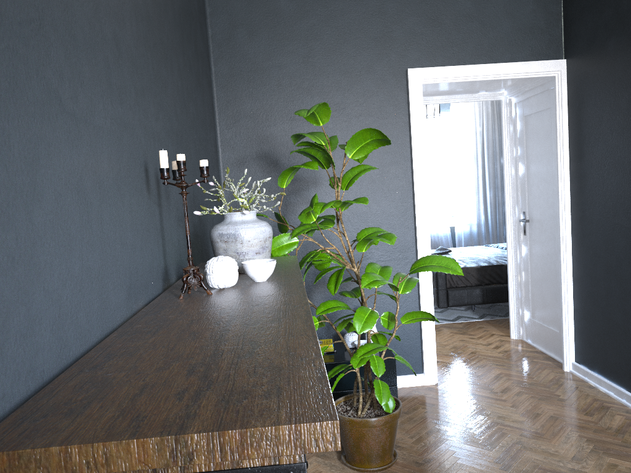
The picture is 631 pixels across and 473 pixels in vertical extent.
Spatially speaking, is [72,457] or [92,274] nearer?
[72,457]

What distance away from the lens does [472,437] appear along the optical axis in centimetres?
313

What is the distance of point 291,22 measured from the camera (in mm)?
3766

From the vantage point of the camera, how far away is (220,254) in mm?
2051

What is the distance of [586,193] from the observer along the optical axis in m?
3.74

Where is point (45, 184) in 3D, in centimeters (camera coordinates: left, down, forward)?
(49, -11, 98)

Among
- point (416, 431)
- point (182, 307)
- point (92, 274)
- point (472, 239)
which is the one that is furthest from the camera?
point (472, 239)

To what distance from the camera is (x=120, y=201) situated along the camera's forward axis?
143cm

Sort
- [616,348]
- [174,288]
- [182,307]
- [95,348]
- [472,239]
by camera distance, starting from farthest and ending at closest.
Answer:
[472,239]
[616,348]
[174,288]
[182,307]
[95,348]

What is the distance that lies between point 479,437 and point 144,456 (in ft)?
9.36

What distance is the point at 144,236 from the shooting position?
5.41ft

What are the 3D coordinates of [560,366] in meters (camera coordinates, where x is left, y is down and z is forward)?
(-1.88, 0.94, 4.20)

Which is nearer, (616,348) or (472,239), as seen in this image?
(616,348)

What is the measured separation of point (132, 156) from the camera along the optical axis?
62.1 inches

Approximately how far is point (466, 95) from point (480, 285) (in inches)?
83.5

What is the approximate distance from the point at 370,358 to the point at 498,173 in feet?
21.4

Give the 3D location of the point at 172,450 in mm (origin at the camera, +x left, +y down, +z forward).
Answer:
(171, 247, 657)

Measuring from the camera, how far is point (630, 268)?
3.32 meters

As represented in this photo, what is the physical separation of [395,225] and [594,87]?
157 centimetres

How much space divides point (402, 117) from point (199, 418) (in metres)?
3.45

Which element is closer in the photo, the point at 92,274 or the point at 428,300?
the point at 92,274

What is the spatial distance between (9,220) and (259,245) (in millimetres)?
1235

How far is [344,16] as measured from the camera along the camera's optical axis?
3.79m
